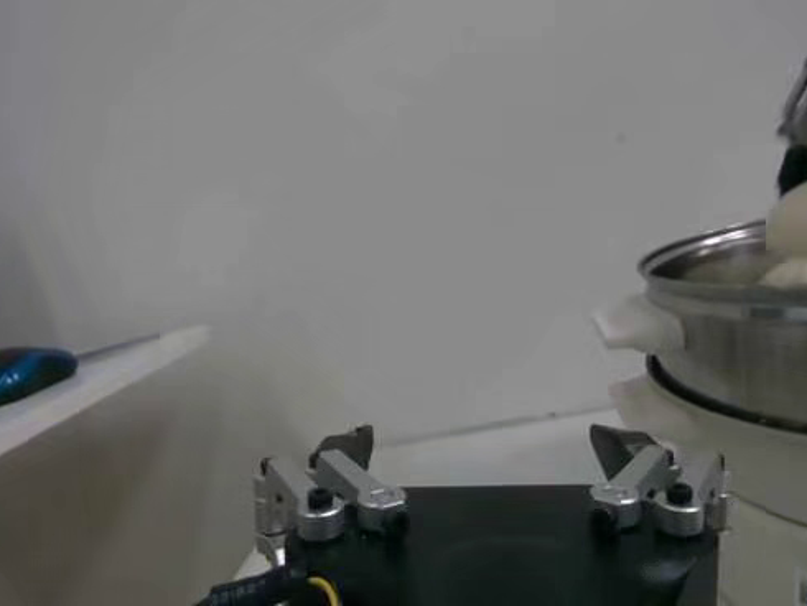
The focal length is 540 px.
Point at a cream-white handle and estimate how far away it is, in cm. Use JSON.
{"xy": [638, 326], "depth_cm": 32.6}
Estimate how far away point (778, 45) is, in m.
0.587
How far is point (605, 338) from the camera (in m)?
0.330
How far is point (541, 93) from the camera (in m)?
0.615
